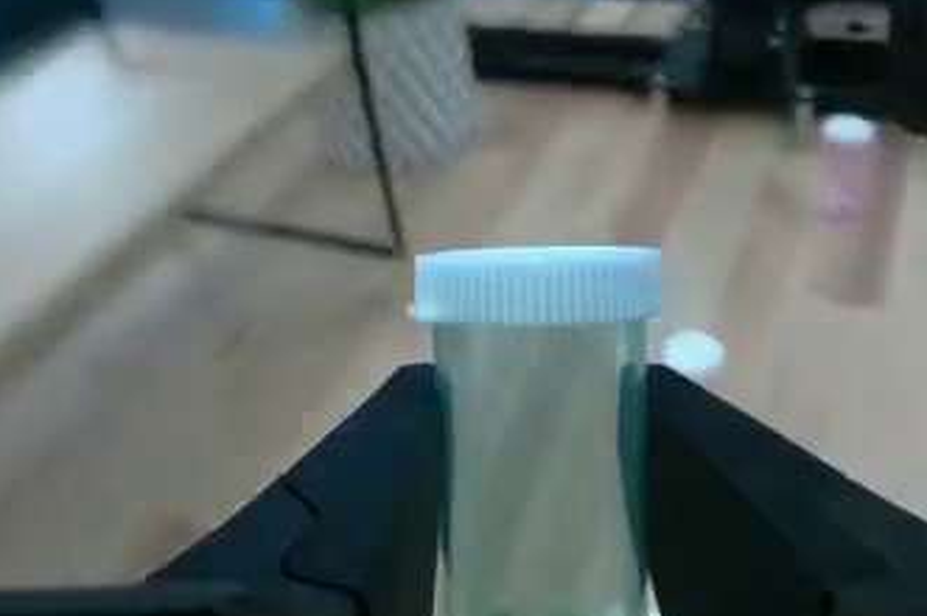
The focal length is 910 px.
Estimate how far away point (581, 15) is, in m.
0.874
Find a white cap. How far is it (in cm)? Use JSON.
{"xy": [508, 284], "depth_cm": 9.2}
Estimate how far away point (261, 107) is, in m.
0.476
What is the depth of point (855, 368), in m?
0.478
